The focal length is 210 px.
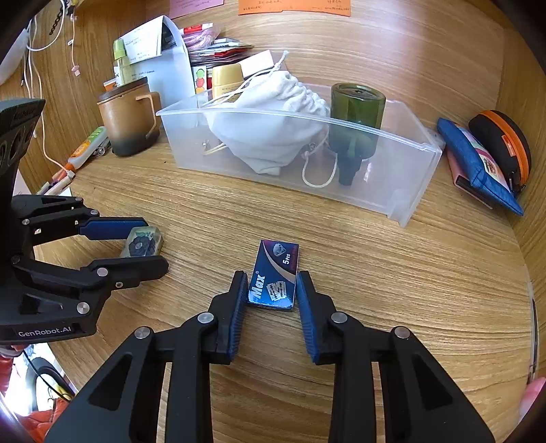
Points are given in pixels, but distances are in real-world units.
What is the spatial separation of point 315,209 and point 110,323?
0.590 ft

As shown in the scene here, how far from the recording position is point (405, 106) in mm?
181

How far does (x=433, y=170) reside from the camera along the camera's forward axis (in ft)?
0.362

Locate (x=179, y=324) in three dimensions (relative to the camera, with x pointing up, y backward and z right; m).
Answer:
(-0.057, -0.106, -0.054)

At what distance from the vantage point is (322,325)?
0.244 feet

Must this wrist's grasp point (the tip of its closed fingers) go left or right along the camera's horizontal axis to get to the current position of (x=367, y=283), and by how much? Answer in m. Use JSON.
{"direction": "right", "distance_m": 0.062}

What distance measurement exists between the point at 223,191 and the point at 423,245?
0.603 feet

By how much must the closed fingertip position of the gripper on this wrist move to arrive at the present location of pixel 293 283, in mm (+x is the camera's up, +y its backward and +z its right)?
(4, 11, 12)

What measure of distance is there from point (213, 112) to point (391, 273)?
18.3 centimetres

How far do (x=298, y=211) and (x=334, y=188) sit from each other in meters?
0.035

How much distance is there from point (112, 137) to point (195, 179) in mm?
184

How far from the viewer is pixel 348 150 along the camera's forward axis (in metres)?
0.134

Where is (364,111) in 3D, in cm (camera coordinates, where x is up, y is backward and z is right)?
(7.6, -11.3, 6.2)

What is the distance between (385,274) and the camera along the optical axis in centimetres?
12.7

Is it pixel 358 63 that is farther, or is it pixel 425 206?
pixel 358 63

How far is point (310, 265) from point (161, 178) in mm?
183

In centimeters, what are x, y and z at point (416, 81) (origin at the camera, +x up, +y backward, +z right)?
(25.1, -22.9, 25.2)

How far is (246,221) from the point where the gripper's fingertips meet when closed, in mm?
56

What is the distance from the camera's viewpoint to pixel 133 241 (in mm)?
130

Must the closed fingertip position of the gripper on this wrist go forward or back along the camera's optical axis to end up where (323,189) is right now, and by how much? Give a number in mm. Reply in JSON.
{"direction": "forward", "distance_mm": 42}

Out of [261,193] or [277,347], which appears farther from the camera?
[261,193]

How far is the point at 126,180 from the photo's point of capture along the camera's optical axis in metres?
0.211

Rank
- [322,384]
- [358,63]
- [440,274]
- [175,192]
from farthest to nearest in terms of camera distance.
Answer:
[358,63] > [175,192] > [440,274] > [322,384]

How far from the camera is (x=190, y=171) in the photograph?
8.38 inches

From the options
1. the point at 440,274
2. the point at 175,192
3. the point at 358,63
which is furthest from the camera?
the point at 358,63

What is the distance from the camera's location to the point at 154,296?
11.7 cm
